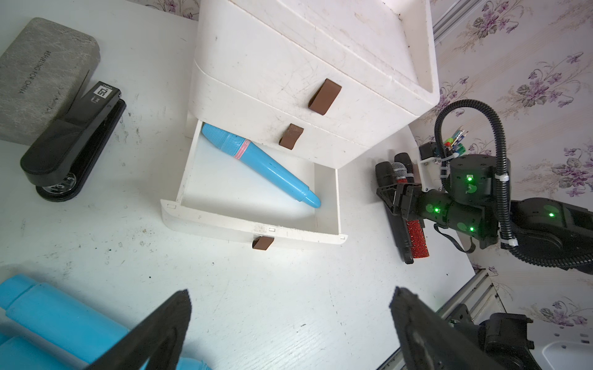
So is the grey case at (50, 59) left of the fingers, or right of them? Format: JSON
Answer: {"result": "left"}
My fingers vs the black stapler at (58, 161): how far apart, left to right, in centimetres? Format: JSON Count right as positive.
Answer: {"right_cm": -24.0}
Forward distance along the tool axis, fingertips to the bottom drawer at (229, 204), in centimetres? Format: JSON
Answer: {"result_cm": 22.4}
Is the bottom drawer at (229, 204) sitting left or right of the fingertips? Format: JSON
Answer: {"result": "left"}
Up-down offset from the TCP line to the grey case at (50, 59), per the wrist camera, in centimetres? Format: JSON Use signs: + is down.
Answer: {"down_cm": -9.9}
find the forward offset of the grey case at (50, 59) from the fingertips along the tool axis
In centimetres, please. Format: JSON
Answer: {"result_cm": 23.3}
